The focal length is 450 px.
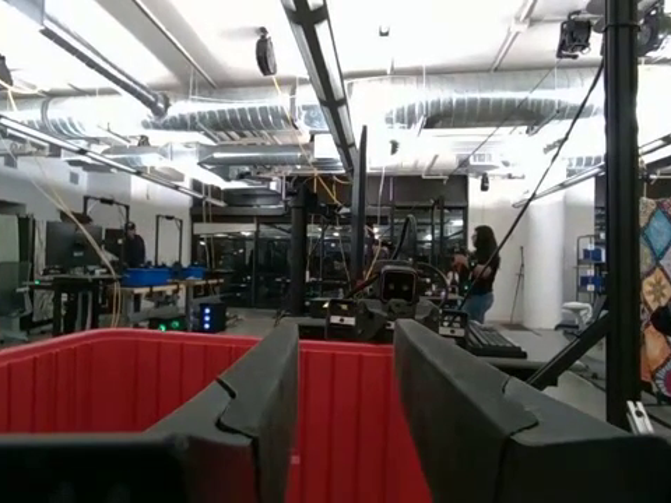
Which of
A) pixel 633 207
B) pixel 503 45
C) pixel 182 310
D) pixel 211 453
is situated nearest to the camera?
pixel 211 453

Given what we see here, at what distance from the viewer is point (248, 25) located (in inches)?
141.81

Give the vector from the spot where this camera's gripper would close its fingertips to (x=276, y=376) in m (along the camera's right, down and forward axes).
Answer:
(-0.012, 0.000, -0.036)

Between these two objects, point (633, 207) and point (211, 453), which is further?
point (633, 207)

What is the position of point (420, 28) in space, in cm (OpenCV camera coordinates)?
(65.5, -174.8, 360.6)

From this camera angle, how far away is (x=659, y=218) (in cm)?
384.1

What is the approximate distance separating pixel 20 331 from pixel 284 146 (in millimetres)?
3830

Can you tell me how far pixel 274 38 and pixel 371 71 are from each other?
955 mm

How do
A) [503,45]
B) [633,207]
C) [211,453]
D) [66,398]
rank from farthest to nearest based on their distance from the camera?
[503,45] → [633,207] → [66,398] → [211,453]

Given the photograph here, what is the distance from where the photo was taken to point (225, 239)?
20.086ft

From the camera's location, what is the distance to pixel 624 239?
677 millimetres

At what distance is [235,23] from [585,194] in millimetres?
4731

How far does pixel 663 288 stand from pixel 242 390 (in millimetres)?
4421

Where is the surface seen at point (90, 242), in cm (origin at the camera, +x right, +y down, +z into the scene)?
(-213.9, -8.0, 377.8)

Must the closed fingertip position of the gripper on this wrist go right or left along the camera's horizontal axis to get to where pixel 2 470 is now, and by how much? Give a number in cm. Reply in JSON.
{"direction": "left", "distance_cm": 2.8}

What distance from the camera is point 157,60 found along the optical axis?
3945 millimetres

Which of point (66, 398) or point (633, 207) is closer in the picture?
point (66, 398)

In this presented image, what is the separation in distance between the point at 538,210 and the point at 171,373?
20.371ft

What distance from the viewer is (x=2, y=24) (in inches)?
134.89

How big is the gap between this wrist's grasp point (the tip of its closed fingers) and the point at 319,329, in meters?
1.16

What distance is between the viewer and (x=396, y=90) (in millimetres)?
4162

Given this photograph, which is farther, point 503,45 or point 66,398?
point 503,45

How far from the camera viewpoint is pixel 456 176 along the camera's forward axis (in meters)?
6.07

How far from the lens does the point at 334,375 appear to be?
1.725ft

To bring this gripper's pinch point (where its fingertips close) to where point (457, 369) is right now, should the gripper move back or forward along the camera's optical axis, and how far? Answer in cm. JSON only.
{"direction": "back", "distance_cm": 3.1}

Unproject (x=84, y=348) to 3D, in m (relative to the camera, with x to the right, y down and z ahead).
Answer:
(-0.295, 0.114, 0.508)

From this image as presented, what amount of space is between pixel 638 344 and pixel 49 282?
4136mm
